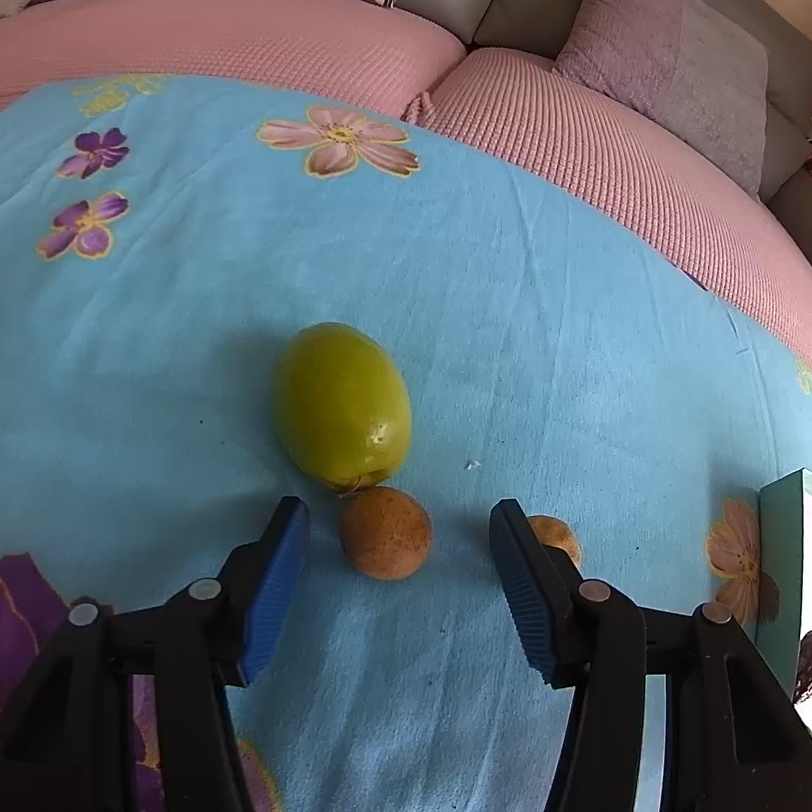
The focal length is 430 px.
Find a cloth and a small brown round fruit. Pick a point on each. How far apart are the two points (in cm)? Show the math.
Cloth: at (107, 391), depth ≈ 11.6 cm
Small brown round fruit: at (385, 533), depth ≈ 10.8 cm
Offset in the image plane ≈ 9.7 cm
Depth offset = 11.6 − 10.8 = 0.8 cm
Distance = √(offset in the image plane² + depth offset²) = √(9.7² + 0.8²) = 9.7 cm
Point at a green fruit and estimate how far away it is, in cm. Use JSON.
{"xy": [343, 409], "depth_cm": 11.0}
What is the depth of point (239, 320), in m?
0.141
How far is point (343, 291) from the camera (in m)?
0.158
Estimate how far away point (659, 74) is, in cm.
40.8
